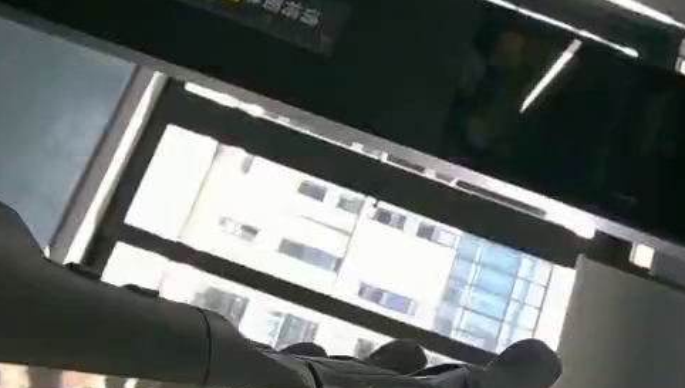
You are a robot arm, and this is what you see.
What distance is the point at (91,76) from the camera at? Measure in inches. 32.7 inches
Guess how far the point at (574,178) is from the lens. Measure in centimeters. 49.5 centimeters
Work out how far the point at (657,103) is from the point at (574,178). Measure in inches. 4.1 inches
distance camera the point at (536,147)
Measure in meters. 0.499 meters
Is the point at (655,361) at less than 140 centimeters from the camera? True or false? false
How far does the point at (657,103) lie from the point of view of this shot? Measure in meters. 0.509 meters
